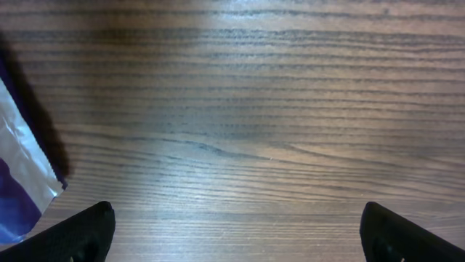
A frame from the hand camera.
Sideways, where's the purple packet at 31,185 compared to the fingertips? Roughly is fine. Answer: It's 11cm left.
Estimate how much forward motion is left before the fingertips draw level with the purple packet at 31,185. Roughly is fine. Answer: About 3cm.
